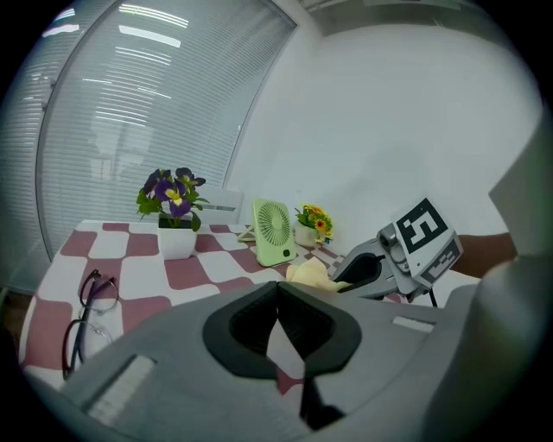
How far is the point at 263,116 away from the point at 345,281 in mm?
915

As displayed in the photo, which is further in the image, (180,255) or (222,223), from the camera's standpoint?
(222,223)

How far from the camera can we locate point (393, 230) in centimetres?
14.1

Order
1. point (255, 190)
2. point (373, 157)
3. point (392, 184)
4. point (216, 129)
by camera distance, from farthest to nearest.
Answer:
point (255, 190), point (216, 129), point (373, 157), point (392, 184)

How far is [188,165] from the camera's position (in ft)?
1.838

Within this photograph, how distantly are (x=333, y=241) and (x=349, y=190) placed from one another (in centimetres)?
23.9

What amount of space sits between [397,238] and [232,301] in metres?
0.197

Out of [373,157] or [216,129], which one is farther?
[216,129]

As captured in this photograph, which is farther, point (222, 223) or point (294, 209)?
point (222, 223)

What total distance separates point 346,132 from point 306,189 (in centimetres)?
35.3

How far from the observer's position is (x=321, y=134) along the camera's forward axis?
60.5 cm

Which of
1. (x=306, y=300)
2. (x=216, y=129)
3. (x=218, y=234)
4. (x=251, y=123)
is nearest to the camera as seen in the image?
(x=306, y=300)

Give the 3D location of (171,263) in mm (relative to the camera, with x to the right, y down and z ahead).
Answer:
(-181, 77, 183)

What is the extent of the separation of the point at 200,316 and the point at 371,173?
0.644 m

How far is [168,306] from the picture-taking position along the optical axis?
116 mm

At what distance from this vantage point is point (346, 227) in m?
0.530

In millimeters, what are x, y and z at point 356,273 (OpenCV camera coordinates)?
(136, 93, 193)

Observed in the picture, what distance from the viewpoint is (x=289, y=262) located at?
34.0cm

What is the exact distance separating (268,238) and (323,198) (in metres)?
0.420

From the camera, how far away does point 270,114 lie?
2.306 ft

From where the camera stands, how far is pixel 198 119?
495mm

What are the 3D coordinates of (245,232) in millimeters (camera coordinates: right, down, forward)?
(-77, 34, 321)

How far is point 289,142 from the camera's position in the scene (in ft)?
2.431
